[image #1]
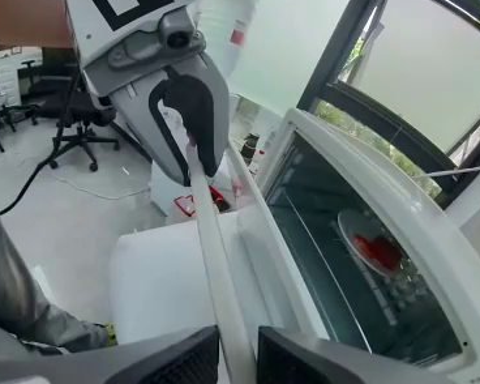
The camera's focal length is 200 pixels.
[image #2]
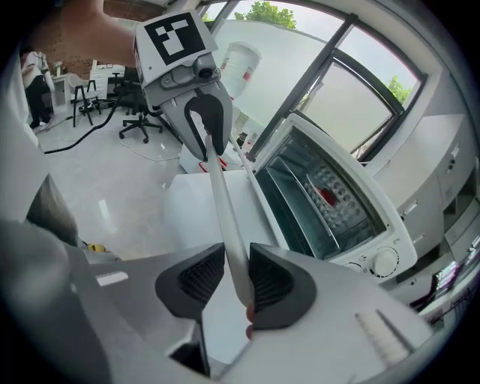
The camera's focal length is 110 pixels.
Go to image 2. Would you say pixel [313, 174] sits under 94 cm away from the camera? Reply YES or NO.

YES

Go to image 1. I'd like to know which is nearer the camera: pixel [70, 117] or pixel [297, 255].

pixel [297, 255]

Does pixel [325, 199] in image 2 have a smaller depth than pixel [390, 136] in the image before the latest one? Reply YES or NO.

YES

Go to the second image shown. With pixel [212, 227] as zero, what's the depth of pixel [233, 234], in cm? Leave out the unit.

-11.8

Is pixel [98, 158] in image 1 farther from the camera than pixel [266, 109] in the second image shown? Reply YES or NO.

YES

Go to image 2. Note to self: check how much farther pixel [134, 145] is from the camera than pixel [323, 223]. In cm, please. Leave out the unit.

70.5

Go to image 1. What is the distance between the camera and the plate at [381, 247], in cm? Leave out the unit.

28.6

